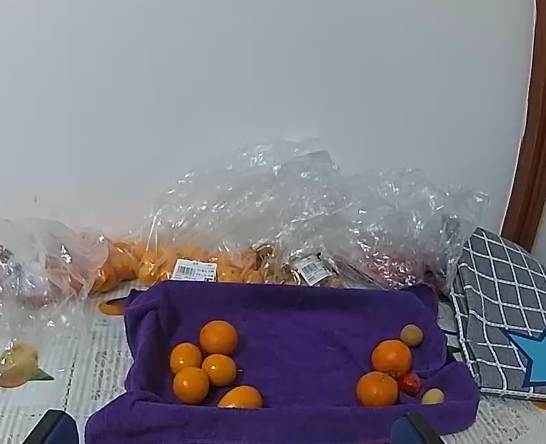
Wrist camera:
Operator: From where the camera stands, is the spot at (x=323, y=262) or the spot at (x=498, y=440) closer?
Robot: the spot at (x=498, y=440)
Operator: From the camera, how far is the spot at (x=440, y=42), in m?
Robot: 0.636 m
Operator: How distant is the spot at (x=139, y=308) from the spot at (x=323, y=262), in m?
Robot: 0.265 m
